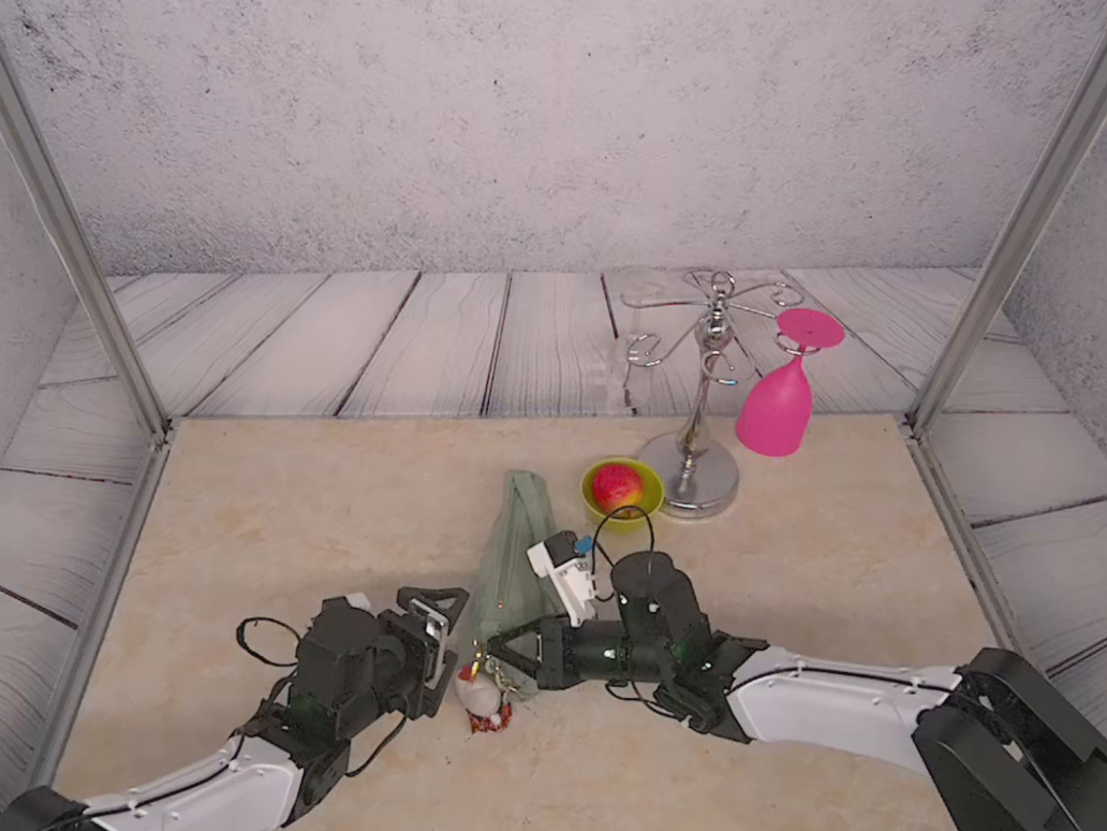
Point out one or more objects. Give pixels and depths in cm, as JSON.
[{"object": "silver glass rack stand", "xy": [694, 475], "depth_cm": 114.8}, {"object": "pink wine glass", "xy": [772, 418], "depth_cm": 99.2}, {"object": "green bowl", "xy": [622, 495], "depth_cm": 106.6}, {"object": "red apple", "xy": [619, 491], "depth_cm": 106.7}]
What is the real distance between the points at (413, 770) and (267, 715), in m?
0.254
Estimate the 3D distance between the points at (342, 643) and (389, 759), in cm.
29.0
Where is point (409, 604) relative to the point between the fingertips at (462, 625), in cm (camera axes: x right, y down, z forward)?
-4.9, -3.4, -8.0
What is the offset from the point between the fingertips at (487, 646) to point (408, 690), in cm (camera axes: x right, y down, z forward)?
-7.5, 2.9, -6.2
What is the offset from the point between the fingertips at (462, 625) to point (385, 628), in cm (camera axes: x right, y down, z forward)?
-7.2, -1.1, -7.9
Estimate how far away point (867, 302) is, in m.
1.118
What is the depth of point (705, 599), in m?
1.032
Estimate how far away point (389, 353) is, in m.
1.179
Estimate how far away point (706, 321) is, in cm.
94.9
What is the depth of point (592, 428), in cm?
123.8
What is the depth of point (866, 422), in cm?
124.8
